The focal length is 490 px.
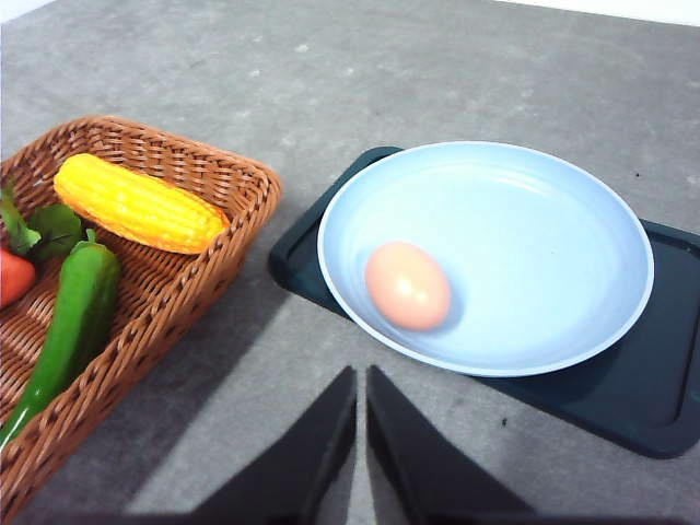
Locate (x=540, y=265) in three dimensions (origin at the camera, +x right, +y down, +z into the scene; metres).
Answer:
(0.115, 0.002, 0.315)

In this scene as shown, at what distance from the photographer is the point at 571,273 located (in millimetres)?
308

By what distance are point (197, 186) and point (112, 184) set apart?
2.06 inches

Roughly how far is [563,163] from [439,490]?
0.321 m

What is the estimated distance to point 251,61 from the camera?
54.1 centimetres

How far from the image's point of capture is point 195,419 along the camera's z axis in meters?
0.266

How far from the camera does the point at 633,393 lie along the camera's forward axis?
259 millimetres

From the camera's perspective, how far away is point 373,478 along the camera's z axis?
103 millimetres

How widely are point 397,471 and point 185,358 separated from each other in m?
0.244

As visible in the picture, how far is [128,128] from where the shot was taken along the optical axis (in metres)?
0.352

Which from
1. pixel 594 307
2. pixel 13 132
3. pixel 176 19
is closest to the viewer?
pixel 594 307

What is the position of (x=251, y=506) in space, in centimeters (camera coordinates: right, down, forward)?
(-1.4, 3.3, 6.6)

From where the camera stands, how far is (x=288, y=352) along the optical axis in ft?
0.957

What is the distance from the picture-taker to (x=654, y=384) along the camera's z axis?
0.262 m

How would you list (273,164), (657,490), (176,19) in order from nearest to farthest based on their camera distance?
1. (657,490)
2. (273,164)
3. (176,19)

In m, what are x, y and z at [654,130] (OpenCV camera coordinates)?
(0.248, -0.110, 0.417)

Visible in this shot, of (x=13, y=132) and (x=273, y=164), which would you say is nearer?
(x=273, y=164)

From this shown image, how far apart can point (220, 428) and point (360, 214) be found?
0.163m

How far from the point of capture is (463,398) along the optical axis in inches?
10.53

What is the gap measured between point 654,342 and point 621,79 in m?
0.306

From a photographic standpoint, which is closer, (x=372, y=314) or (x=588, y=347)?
(x=588, y=347)

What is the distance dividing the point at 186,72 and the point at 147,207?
0.925 ft

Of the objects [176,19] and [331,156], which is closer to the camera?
[331,156]
